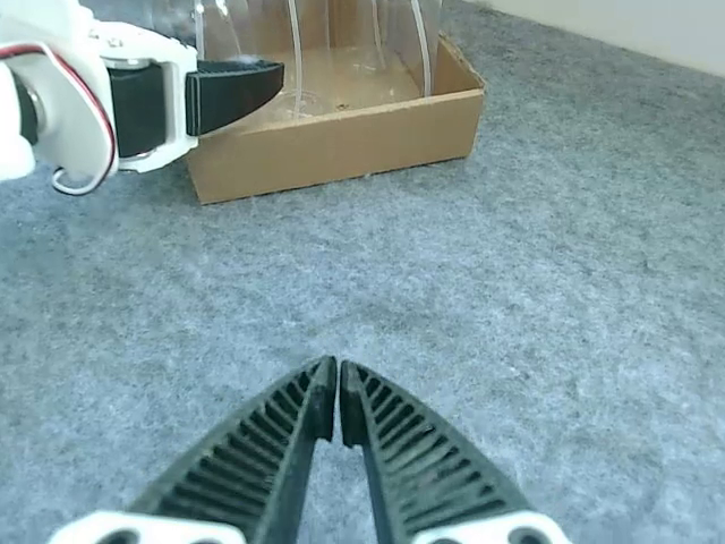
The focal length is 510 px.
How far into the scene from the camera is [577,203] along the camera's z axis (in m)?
0.264

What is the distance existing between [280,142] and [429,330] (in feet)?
0.368

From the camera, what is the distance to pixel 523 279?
0.230 m

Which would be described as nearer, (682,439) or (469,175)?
(682,439)

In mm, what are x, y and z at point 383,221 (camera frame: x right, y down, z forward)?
(4, -25, 253)

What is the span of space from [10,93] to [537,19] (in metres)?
0.370

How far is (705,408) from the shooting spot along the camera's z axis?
0.191m

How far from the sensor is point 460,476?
0.289 ft

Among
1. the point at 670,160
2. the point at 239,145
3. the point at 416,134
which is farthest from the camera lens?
the point at 670,160

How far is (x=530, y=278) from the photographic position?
23.0 centimetres

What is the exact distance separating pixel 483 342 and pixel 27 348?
18.1 cm

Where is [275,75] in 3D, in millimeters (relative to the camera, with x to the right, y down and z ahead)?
(-46, -90, 234)

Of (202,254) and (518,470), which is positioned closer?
(518,470)

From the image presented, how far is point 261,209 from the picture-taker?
25.7 cm

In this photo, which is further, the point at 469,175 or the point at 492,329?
the point at 469,175

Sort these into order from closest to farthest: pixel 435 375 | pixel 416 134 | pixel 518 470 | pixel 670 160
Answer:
1. pixel 518 470
2. pixel 435 375
3. pixel 416 134
4. pixel 670 160

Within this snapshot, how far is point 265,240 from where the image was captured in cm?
24.2

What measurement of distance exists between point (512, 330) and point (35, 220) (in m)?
0.230

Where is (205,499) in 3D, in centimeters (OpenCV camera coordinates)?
(-2.7, 3.6, 8.1)

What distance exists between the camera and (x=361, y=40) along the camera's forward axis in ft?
1.160

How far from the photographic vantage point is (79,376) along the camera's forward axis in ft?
0.640

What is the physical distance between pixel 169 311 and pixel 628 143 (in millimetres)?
264

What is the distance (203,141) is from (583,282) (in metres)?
0.181
